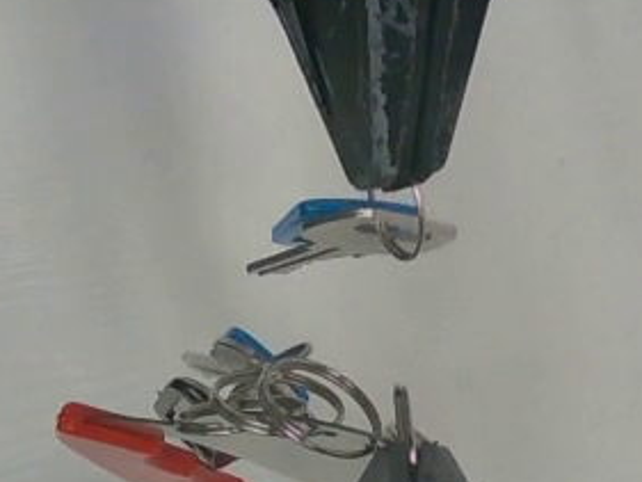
depth of the spot at pixel (x=515, y=421)
Options: 207 millimeters | 380 millimeters
Answer: 380 millimeters
depth of the spot at pixel (x=60, y=60)
Options: 195 millimeters | 102 millimeters | 372 millimeters
Answer: 372 millimeters
depth of the spot at pixel (x=190, y=106)
Options: 380 millimeters | 538 millimeters
Answer: 380 millimeters
depth of the spot at pixel (x=7, y=58)
Options: 646 millimeters | 367 millimeters
Answer: 367 millimeters
depth of the spot at pixel (x=576, y=49)
Options: 252 millimeters | 440 millimeters | 144 millimeters | 768 millimeters
Answer: 440 millimeters
